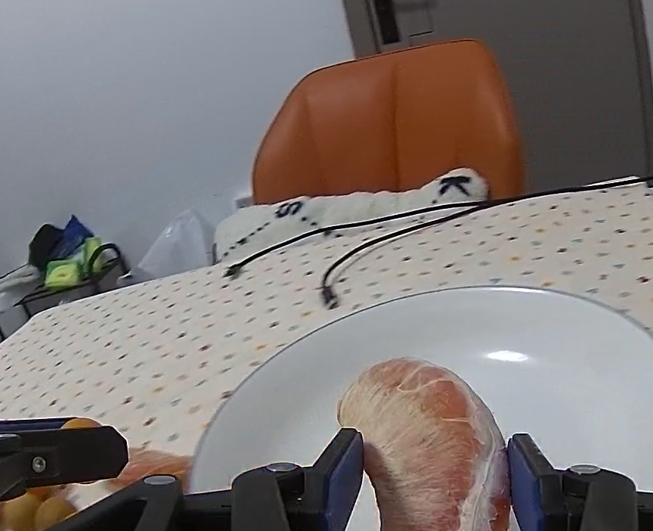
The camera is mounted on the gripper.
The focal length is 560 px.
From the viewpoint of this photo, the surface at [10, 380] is 49 cm away.
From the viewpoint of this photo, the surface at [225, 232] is 97 cm away.
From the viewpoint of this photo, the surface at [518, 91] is 160 cm away.
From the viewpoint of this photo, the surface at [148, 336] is 48 cm away.
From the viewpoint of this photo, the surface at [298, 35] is 165 cm away.
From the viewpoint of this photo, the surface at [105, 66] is 178 cm away.
